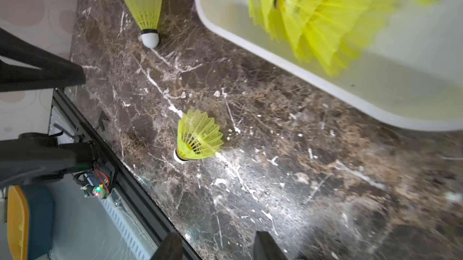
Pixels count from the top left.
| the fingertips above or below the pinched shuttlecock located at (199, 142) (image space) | below |
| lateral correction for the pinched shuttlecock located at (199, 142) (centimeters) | left by 2.6 |
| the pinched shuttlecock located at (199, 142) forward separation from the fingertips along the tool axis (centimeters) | 15.5 |
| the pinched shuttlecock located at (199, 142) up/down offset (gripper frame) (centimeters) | down by 2.9 |
